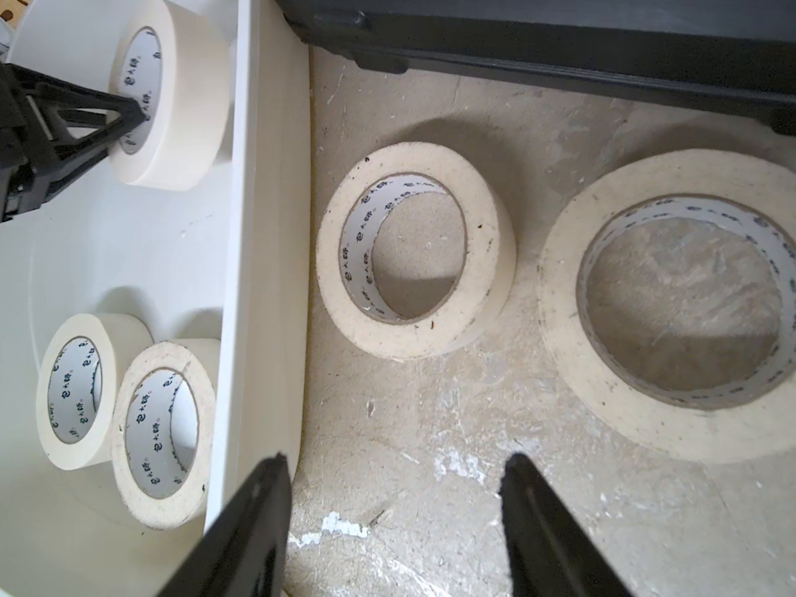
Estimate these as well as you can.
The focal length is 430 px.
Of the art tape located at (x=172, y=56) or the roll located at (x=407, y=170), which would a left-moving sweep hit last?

The art tape.

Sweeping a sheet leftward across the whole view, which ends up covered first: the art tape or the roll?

The roll.

